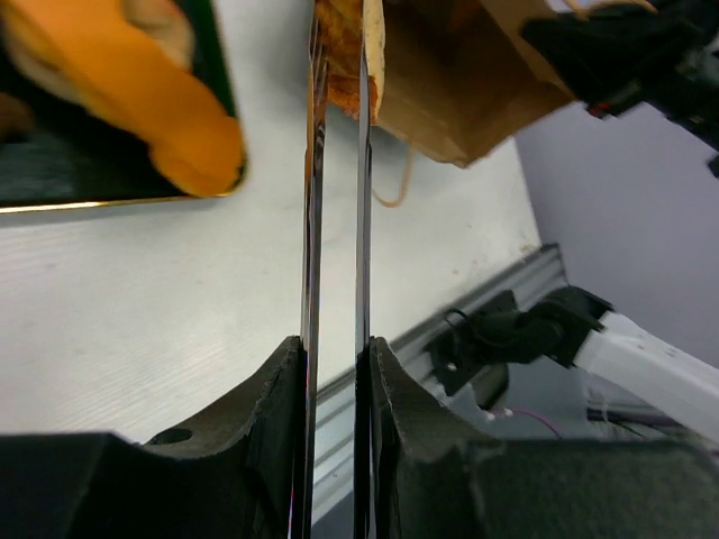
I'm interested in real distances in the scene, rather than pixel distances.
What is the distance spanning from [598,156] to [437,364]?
1.450 ft

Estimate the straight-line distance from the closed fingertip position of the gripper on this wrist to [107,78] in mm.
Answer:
219

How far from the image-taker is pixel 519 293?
656 millimetres

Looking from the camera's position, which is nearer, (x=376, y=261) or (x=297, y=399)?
(x=297, y=399)

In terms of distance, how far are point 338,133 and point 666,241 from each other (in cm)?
53.1

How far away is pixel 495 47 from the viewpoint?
0.465 meters

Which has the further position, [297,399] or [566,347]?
[566,347]

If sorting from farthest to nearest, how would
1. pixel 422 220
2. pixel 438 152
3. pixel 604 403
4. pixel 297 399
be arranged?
pixel 604 403, pixel 422 220, pixel 438 152, pixel 297 399

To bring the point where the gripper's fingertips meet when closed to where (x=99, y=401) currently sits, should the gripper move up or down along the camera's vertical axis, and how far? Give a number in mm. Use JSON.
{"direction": "down", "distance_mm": 59}

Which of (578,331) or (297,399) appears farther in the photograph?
(578,331)

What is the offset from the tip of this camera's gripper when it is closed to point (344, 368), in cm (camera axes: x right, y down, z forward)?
(-1.3, 6.8, 27.2)

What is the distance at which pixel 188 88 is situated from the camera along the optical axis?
0.941ft

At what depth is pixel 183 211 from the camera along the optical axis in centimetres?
33.2

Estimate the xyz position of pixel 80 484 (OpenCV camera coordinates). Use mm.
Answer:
(-21, 15, 31)

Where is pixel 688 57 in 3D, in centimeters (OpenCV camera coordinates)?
(21.7, -14.5, 29.3)

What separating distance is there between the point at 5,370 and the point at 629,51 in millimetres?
463

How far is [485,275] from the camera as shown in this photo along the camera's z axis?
0.609 metres

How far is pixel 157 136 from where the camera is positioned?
273mm

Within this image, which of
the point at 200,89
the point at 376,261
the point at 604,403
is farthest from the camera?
the point at 604,403

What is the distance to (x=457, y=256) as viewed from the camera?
567mm

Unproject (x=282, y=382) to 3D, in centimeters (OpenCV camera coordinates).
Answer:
(-2.0, 2.6, 10.3)

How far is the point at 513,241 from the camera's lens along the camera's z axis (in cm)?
67.3

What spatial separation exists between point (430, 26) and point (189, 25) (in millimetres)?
300

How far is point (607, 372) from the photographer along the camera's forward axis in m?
0.438

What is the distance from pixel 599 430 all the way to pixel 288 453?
86.3 cm

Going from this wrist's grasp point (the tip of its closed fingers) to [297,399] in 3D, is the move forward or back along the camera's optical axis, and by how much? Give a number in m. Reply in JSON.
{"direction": "back", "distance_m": 0.034}

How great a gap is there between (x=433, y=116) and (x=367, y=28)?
0.998 ft
